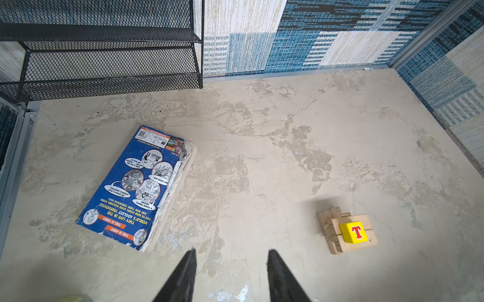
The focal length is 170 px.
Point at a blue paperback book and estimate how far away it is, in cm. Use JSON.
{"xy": [125, 209], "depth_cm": 29.1}
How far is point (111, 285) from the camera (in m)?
0.27
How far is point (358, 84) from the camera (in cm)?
57.6
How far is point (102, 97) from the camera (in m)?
0.41
